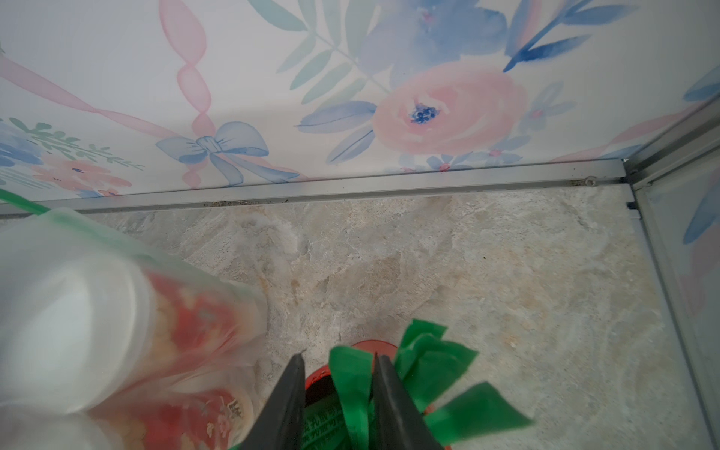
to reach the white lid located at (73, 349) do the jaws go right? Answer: No
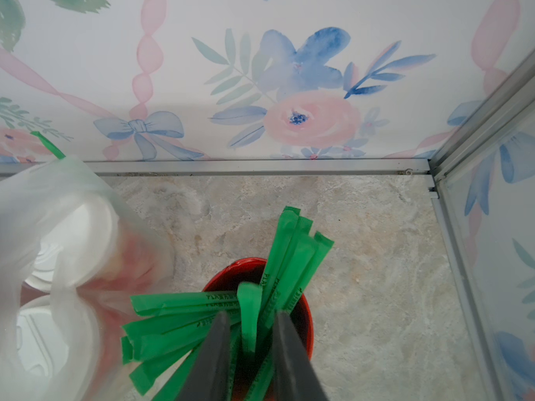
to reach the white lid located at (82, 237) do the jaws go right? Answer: No
